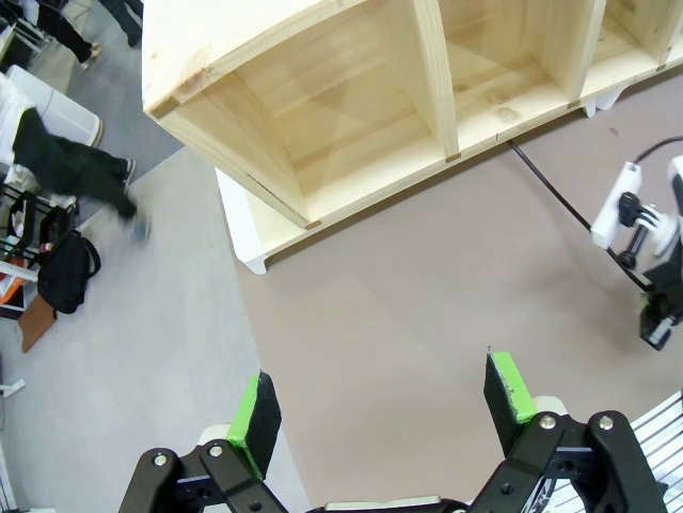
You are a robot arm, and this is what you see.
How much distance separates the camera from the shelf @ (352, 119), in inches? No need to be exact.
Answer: approximately 19 inches
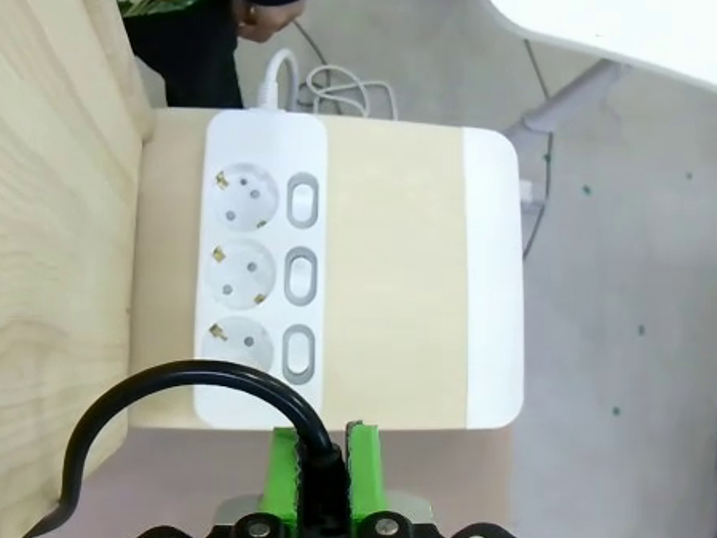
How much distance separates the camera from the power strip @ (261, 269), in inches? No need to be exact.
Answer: approximately 12 inches
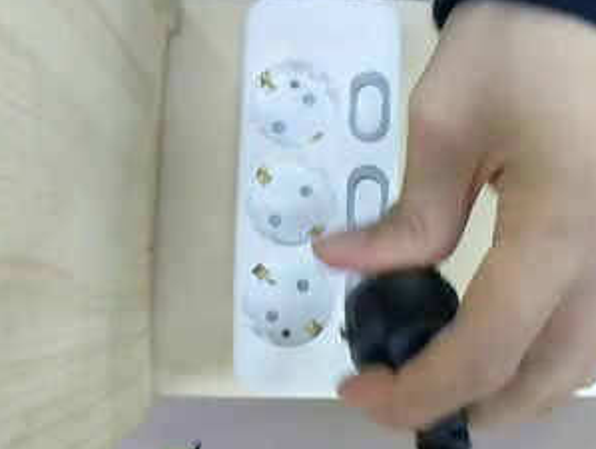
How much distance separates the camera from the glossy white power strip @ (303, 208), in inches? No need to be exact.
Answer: approximately 12 inches
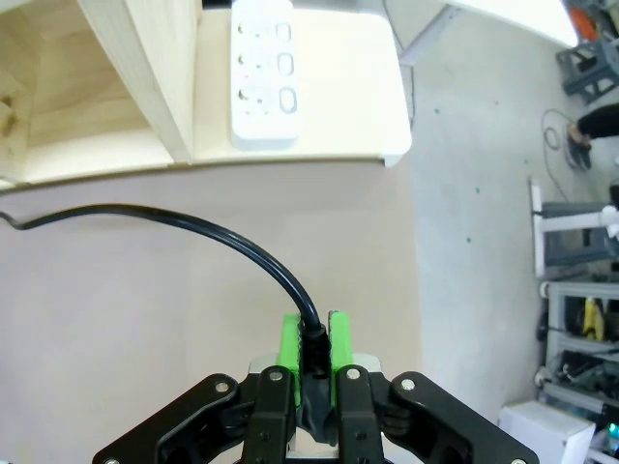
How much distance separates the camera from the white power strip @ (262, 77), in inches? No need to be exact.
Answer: approximately 13 inches
